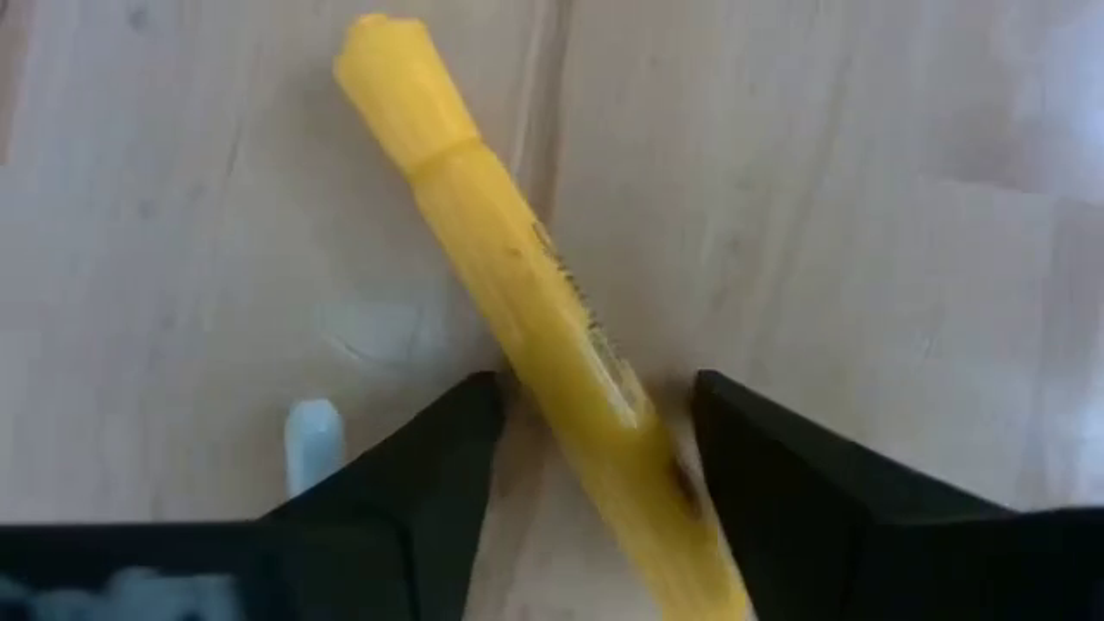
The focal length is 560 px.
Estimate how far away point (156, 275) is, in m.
0.094
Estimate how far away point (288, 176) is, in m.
0.094
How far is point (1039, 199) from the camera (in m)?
0.104
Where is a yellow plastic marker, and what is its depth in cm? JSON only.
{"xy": [501, 295], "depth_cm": 8.6}
